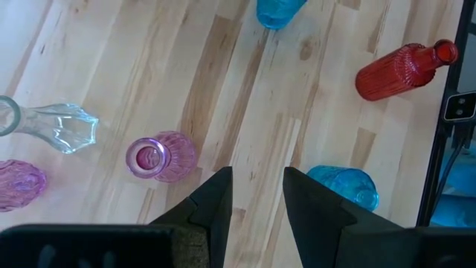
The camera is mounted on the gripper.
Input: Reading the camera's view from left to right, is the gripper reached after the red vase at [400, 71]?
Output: no
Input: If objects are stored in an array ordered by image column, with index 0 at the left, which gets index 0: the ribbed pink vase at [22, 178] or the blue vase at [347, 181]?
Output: the ribbed pink vase
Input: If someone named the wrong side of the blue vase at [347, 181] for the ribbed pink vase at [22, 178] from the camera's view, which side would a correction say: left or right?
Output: left
